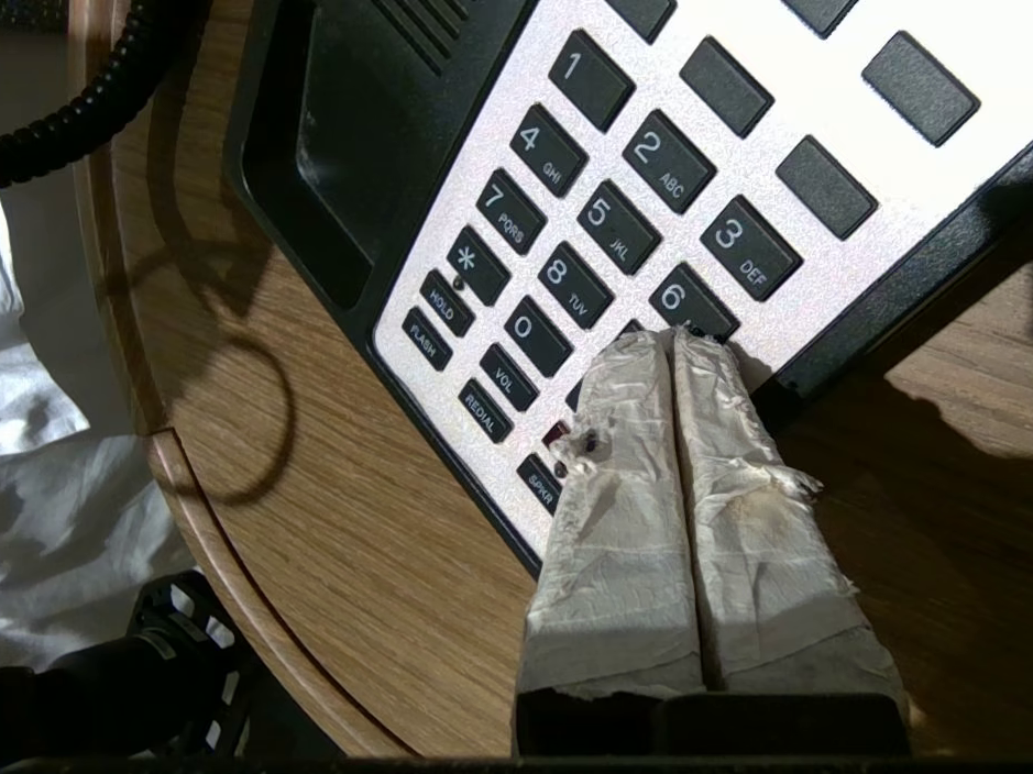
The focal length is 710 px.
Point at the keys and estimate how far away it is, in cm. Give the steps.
Position in the image: (603, 230)
Edge pixels: (591, 198), (646, 258)
Size in the image = sqrt((646 - 591)^2 + (258 - 198)^2) = 81 px
True size: about 1.5 cm
Distance from the camera = focal length * true size / size in the image = 710 * 1.5 / 81 = 13.1 cm
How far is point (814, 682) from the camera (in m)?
0.07
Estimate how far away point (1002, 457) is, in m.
0.13
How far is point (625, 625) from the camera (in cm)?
7.6
